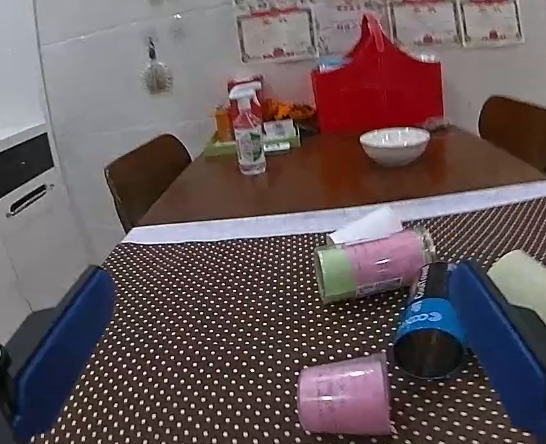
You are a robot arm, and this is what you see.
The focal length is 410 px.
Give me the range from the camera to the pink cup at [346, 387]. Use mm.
285 millimeters
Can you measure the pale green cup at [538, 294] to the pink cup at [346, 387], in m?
0.194 meters
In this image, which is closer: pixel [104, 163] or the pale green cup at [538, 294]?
The pale green cup at [538, 294]
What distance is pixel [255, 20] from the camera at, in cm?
130.9 centimeters
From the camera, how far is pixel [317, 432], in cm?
29.6 centimeters
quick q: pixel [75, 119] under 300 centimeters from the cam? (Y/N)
Y
